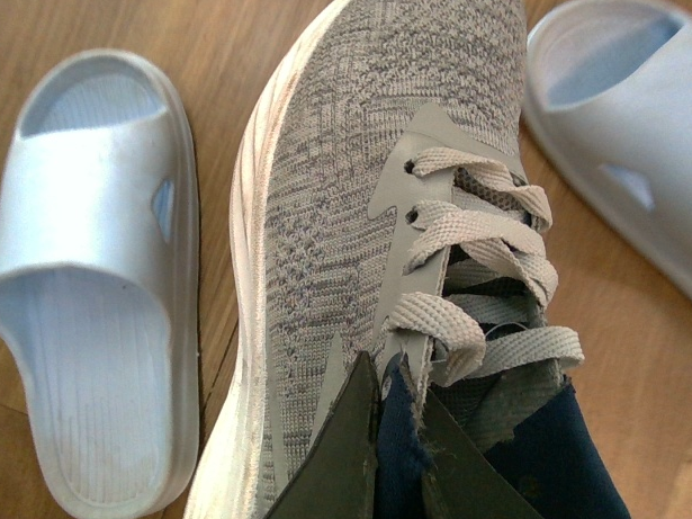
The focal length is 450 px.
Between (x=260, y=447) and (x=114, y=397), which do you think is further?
(x=114, y=397)

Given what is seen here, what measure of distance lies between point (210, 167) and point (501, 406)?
19.4 cm

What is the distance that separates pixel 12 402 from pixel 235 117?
19.2 centimetres

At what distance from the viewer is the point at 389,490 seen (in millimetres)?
65

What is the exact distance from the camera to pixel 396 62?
0.121 meters

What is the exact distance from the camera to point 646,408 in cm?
23.1

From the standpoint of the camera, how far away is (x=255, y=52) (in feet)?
0.794

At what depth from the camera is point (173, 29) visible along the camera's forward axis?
243mm

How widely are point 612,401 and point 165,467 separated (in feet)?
0.754

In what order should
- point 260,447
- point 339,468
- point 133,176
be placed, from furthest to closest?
point 133,176, point 260,447, point 339,468

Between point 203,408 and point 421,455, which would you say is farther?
point 203,408

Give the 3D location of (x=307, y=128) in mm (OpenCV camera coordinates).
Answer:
(-11, -37, 127)

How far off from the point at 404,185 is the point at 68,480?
231 millimetres

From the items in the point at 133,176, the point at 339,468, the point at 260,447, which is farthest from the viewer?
the point at 133,176

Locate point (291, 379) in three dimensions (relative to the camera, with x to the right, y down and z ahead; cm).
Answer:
(-1.3, 3.0, 11.0)

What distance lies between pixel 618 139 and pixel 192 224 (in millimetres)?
206

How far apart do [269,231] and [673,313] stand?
22.4 centimetres

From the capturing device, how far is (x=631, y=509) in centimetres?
22.9

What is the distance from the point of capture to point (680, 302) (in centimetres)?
23.3

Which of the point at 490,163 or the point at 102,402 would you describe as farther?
the point at 102,402

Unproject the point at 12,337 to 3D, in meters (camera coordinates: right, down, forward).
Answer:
(-0.161, 0.038, 0.214)

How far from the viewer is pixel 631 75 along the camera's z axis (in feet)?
0.637

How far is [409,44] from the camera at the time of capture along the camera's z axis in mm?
122
